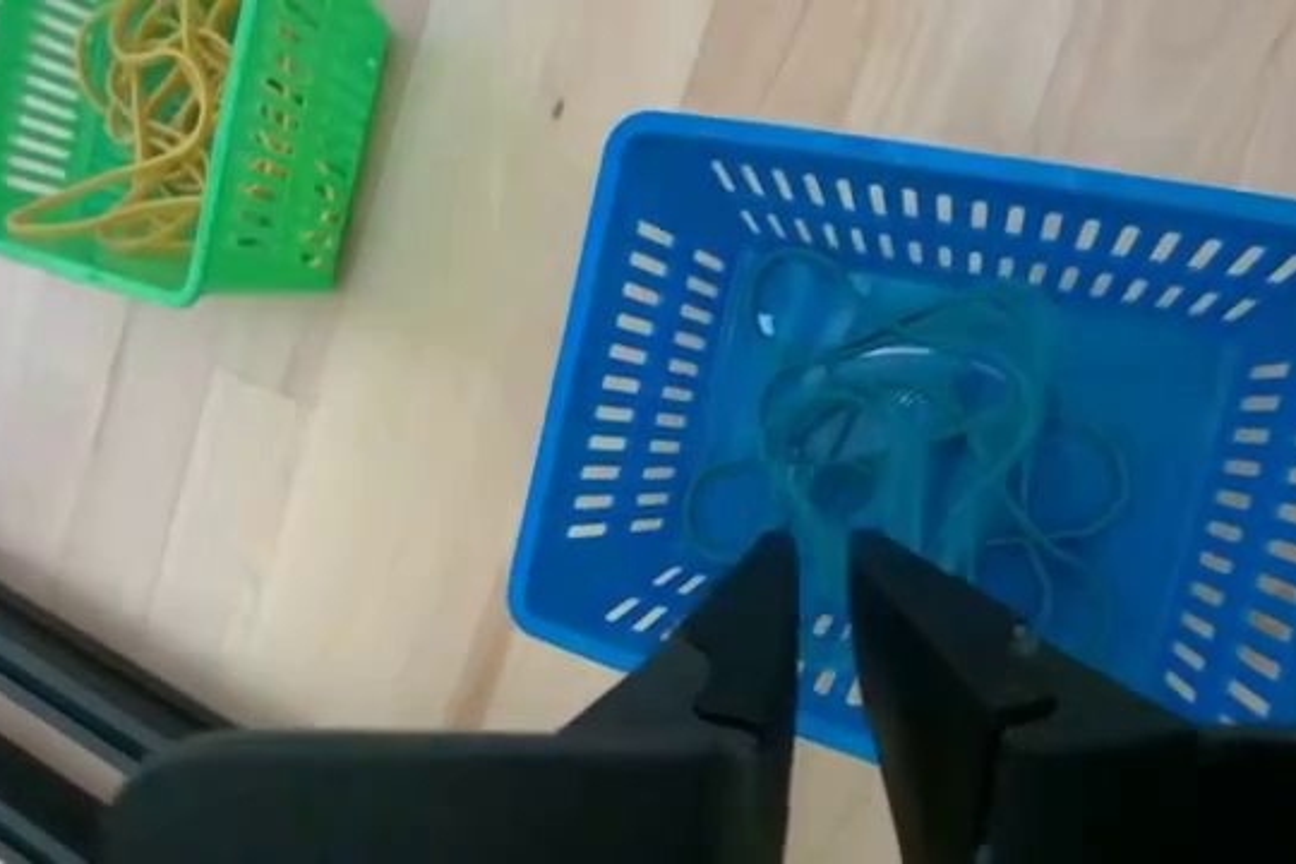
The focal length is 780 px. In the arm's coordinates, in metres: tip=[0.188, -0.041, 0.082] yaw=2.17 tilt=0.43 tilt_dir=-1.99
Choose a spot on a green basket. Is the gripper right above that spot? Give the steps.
Green basket: at (301, 85)
Spot straight below the gripper: (870, 520)
Error right in the picture ≈ -0.154 m
Error up in the picture ≈ 0.121 m
Picture right, in the arm's axes = (cos(yaw), sin(yaw)) = (cos(2.17), sin(2.17)) = (-0.564, 0.826)
Picture up, in the arm's axes = (-sin(yaw), cos(yaw)) = (-0.826, -0.564)
Move = error right * picture right + error up * picture up = -0.154 * (-0.564, 0.826) + 0.121 * (-0.826, -0.564) = (-0.013, -0.195) m
Goal = tip + move = (0.188, -0.041) + (-0.013, -0.195) = (0.175, -0.236) m
Length of the move = sqrt((-0.013)^2 + (-0.195)^2) = 0.195 m
Lined up (within 0.02 m)? 0.195 >= 0.02, so no
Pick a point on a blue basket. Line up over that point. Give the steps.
Blue basket: at (1261, 310)
Spot straight below the gripper: (870, 520)
Error right in the picture ≈ 0.083 m
Error up in the picture ≈ 0.045 m
Picture right, in the arm's axes = (cos(yaw), sin(yaw)) = (cos(2.17), sin(2.17)) = (-0.564, 0.826)
Picture up, in the arm's axes = (-sin(yaw), cos(yaw)) = (-0.826, -0.564)
Move = error right * picture right + error up * picture up = 0.083 * (-0.564, 0.826) + 0.045 * (-0.826, -0.564) = (-0.084, 0.043) m
Goal = tip + move = (0.188, -0.041) + (-0.084, 0.043) = (0.104, 0.002) m
Length of the move = sqrt((-0.084)^2 + 0.043^2) = 0.094 m
Lined up before the move (within 0.02 m)? 0.094 >= 0.02, so no
